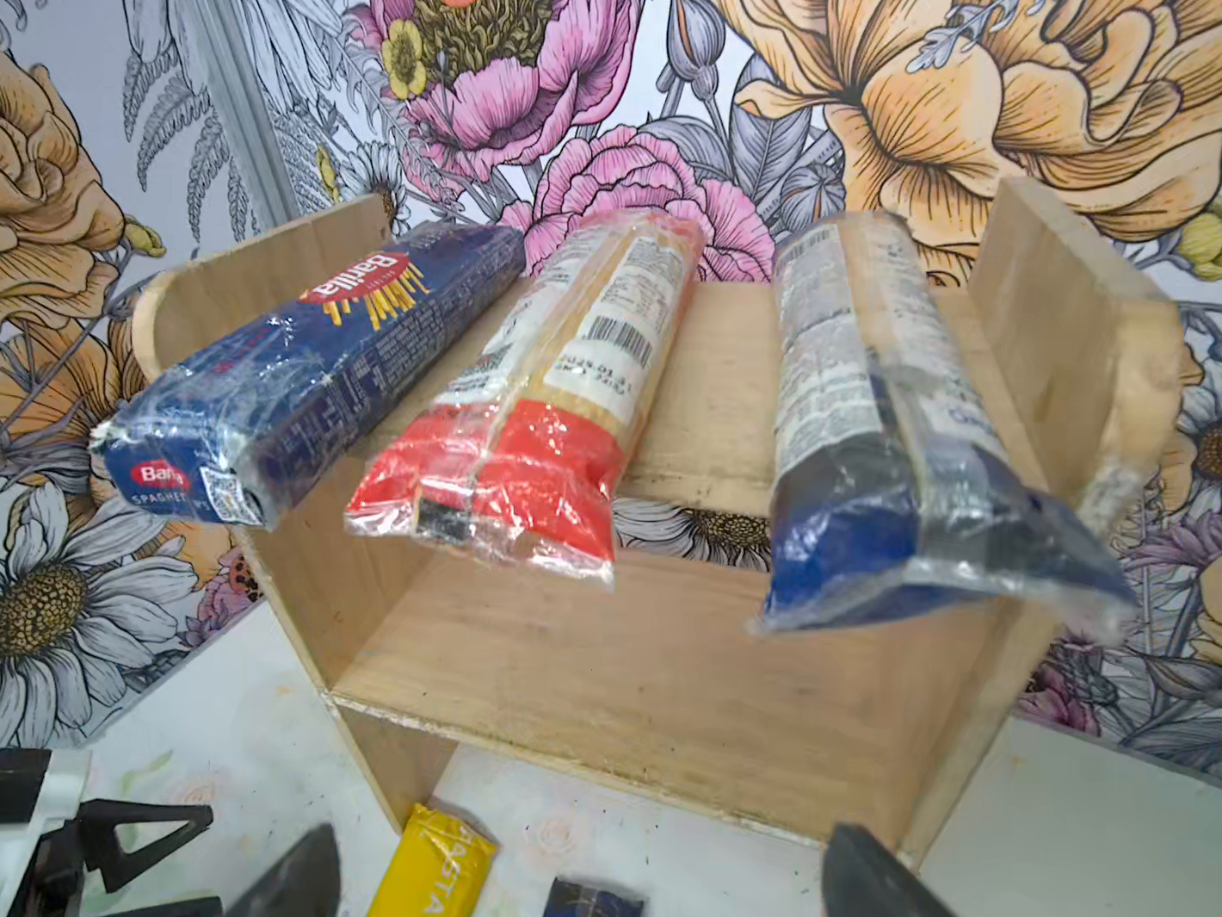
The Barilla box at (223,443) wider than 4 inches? no
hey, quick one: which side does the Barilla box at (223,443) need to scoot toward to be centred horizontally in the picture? right
